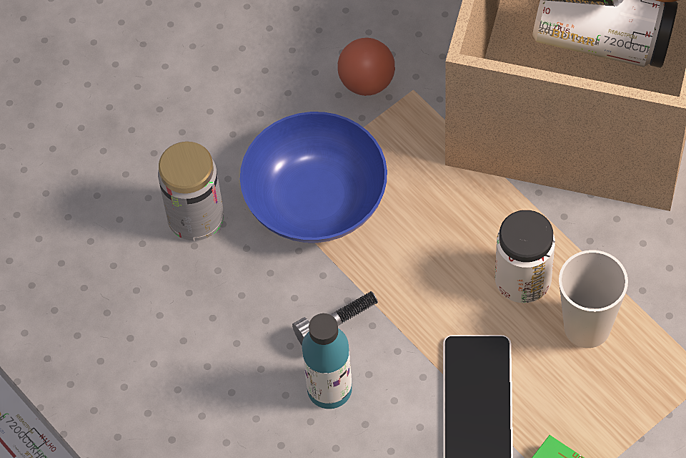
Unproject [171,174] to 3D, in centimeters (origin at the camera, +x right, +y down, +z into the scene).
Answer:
(-18.6, -5.8, 247.3)

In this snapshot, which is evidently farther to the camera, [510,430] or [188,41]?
[188,41]

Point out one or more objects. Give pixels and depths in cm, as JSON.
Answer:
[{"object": "jar", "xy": [609, 29], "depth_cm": 254.3}]

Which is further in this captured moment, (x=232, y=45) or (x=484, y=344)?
(x=232, y=45)

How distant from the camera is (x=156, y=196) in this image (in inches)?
102.44

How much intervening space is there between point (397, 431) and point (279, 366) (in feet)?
0.496

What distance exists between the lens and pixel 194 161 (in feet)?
8.136

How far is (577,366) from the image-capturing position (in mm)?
2481

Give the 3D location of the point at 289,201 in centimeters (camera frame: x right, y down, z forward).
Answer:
(-6.0, -3.1, 258.7)

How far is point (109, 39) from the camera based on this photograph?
2.706 metres

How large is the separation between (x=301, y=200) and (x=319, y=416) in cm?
26.6

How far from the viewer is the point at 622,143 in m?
2.467

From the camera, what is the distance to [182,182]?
2468 mm

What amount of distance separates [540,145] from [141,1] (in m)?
0.538

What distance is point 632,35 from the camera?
2541 millimetres

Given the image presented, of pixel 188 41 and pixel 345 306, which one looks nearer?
pixel 345 306

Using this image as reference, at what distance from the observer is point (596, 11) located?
2542 millimetres

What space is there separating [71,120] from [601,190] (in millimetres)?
619
